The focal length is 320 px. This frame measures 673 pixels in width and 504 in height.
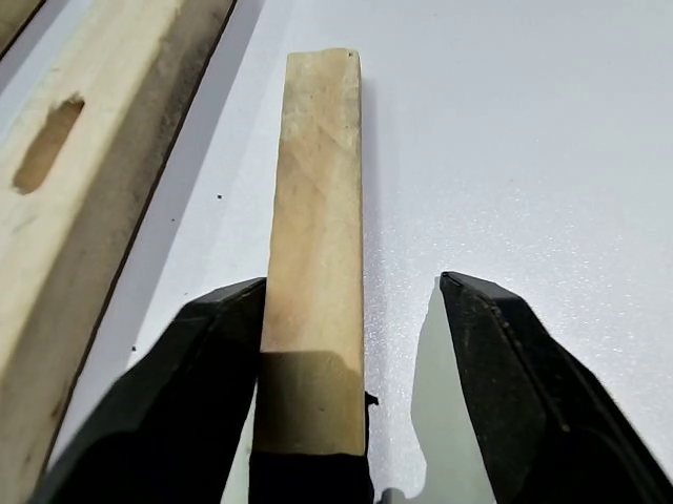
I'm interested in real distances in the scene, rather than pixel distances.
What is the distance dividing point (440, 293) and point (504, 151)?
70 mm

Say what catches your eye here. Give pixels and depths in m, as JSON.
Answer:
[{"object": "leg", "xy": [74, 179], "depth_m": 0.108}, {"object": "crossbar", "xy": [317, 201], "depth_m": 0.103}]

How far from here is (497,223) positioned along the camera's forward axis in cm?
12.0

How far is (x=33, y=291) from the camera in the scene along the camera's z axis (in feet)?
0.304

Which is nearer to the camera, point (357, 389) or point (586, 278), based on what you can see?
point (357, 389)

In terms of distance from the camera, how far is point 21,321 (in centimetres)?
9.0

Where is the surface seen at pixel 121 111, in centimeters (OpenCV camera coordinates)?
(-8.5, -5.8, 11.8)

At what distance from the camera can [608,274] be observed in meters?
0.109

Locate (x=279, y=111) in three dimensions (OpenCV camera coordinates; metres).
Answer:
(-0.033, -0.072, 0.147)

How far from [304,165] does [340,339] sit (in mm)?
61

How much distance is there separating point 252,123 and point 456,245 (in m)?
0.105

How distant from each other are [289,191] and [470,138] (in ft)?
0.264

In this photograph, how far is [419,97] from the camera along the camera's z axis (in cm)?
14.3

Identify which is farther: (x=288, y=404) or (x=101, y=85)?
(x=101, y=85)

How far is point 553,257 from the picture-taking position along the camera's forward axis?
0.372 ft

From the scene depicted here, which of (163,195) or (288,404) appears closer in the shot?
(288,404)

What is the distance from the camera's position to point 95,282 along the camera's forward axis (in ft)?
0.369

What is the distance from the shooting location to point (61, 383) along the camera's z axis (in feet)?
0.337
